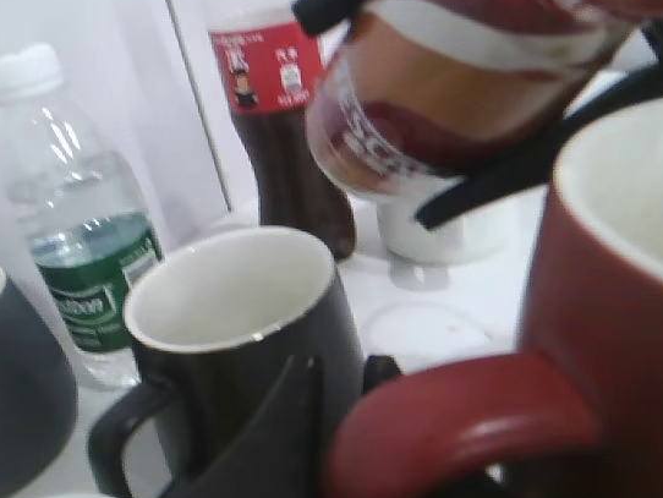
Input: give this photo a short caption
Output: mugs and drinks on a white surface
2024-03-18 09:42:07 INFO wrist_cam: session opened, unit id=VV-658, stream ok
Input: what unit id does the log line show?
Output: VV-658
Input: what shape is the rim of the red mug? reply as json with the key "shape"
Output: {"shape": "round"}
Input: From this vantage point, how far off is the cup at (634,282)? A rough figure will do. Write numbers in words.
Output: Sixty-four millimetres.
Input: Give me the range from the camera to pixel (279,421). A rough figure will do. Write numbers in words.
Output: Ninety millimetres.
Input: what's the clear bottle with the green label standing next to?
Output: it's next to a dark mug with a white inside.
